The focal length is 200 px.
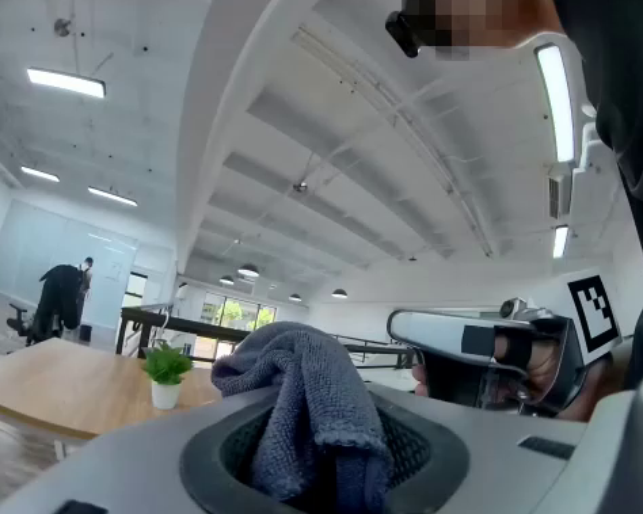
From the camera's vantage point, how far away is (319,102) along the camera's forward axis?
2.265m

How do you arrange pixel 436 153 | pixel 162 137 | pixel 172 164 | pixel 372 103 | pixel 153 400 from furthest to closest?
1. pixel 172 164
2. pixel 162 137
3. pixel 436 153
4. pixel 372 103
5. pixel 153 400

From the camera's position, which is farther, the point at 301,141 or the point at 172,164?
the point at 172,164

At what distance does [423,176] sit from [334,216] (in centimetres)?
207.6

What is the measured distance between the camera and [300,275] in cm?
691.1

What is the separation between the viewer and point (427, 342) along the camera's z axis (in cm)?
11.3

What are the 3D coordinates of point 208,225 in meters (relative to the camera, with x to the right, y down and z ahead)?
(-3.182, -0.947, 5.406)

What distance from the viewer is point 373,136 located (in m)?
2.602

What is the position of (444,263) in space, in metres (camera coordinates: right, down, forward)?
(3.342, 0.114, 5.135)

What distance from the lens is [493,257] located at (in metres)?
4.233

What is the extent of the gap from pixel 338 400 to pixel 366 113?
292.6 cm

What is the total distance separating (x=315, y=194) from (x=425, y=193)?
2098 millimetres

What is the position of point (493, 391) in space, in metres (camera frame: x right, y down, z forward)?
(0.131, 0.096, 0.107)

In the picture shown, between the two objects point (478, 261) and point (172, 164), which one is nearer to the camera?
point (172, 164)

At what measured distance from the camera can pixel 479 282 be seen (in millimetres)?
4352

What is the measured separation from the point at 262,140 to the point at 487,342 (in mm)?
3625

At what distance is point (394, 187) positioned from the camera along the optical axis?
11.497 ft

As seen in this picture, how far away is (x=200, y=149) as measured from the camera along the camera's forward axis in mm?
1277

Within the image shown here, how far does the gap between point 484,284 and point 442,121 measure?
409.2cm

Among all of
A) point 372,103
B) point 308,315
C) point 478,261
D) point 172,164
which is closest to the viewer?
point 372,103

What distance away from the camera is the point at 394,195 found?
371.3cm

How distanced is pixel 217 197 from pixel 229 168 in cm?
130.5

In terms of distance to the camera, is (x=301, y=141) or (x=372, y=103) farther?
(x=301, y=141)
